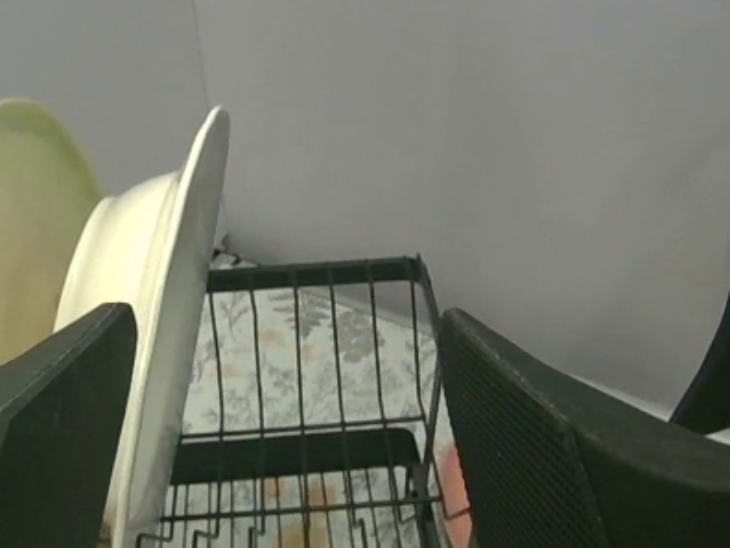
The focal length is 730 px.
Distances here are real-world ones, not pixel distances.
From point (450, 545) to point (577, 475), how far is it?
0.501 meters

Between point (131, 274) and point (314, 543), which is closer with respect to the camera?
point (131, 274)

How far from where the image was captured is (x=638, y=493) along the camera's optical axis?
0.222 ft

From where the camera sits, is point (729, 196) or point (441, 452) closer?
point (729, 196)

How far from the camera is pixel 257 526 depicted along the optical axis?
0.559 metres

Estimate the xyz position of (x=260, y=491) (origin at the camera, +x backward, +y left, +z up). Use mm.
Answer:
(-578, 84, -172)

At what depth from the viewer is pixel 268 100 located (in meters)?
0.690

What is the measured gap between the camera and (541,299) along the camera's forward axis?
0.688 metres

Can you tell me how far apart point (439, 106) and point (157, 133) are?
0.267m

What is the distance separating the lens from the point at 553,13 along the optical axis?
20.60 inches

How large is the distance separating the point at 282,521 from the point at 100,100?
1.229ft

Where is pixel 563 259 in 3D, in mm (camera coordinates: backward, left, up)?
(-649, -170, 14)

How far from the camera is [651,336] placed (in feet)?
2.156

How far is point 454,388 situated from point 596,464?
62 millimetres

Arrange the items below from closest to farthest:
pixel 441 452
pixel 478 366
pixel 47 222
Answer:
pixel 478 366
pixel 47 222
pixel 441 452

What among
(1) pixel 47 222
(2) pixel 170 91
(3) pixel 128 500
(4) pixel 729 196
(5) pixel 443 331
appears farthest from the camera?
(2) pixel 170 91

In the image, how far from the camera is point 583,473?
0.080 m

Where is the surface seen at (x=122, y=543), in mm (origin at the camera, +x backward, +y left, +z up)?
(-226, 77, -85)

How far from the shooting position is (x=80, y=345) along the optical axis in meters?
0.113

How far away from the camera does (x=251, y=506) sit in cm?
57.4

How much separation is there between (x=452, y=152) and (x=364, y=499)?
297 mm

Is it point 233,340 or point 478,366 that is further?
point 233,340

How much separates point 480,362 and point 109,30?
550 mm
